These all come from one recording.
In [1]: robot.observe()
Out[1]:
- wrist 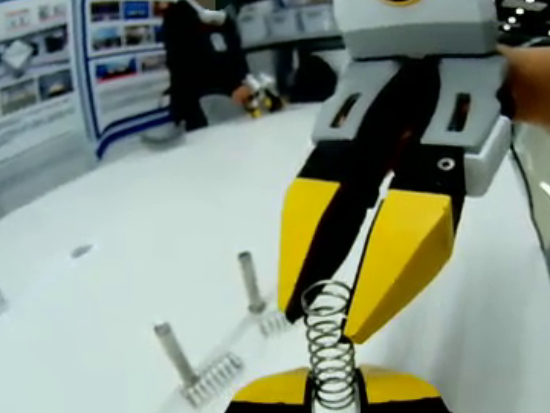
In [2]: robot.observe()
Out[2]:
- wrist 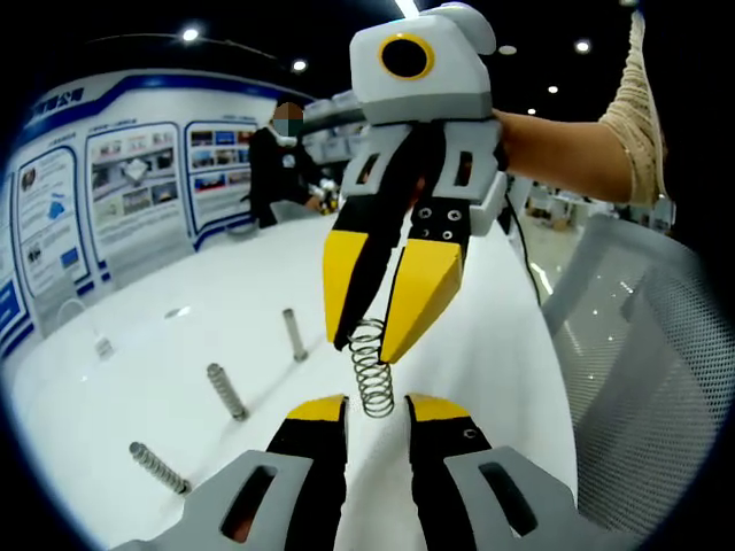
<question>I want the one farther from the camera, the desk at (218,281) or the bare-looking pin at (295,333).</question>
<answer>The desk is more distant.</answer>
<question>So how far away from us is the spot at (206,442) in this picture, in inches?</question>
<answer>Estimated at 5.3 inches.</answer>
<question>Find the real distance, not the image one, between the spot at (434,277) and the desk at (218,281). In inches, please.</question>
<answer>Around 22.0 inches, point to point.</answer>
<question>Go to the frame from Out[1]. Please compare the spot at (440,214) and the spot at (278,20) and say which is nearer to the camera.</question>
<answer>It's the spot at (440,214).</answer>
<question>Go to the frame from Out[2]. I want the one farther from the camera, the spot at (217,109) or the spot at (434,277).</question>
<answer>Farther: the spot at (217,109)</answer>
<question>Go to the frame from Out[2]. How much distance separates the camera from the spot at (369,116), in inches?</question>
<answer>Looks like 4.8 inches.</answer>
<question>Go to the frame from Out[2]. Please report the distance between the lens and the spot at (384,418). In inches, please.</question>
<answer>Somewhere near 6.6 inches.</answer>
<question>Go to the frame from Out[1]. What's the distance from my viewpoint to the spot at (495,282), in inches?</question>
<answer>I'd estimate 9.9 inches.</answer>
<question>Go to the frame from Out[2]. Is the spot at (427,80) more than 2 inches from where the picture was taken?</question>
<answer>Yep</answer>
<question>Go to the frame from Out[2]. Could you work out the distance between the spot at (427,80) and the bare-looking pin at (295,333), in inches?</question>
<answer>It comes to 9.0 inches.</answer>
